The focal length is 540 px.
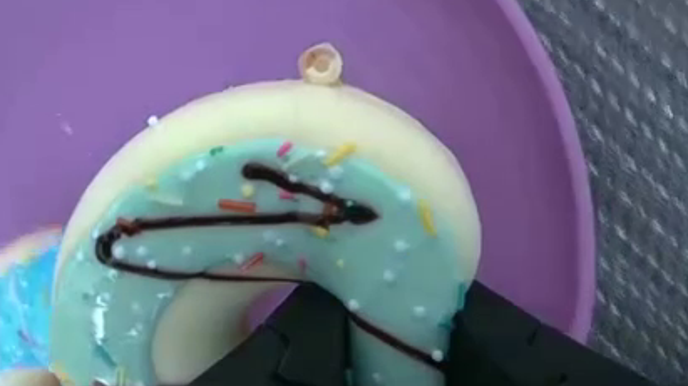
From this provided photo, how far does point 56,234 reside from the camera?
127 mm

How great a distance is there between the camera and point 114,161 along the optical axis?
0.086 meters

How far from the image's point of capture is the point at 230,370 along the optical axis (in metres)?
0.062

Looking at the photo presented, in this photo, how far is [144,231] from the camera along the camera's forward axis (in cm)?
8.2

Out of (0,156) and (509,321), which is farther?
(0,156)

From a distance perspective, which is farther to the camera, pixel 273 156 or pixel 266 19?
pixel 266 19

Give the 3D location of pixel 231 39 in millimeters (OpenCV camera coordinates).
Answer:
(-28, -39, 136)

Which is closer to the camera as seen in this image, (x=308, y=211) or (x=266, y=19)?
(x=308, y=211)

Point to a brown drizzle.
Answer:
(282, 213)

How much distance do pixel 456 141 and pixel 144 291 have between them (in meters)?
0.076

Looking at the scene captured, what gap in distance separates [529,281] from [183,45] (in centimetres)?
10.2

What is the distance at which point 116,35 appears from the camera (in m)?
0.140

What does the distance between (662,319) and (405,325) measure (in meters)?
0.086

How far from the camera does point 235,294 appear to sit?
0.090 m

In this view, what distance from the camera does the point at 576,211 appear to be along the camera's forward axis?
0.385 feet

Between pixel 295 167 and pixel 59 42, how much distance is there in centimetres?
10.0

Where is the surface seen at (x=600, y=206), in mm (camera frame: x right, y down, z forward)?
(62, 3, 133)

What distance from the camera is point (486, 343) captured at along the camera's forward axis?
0.071 meters
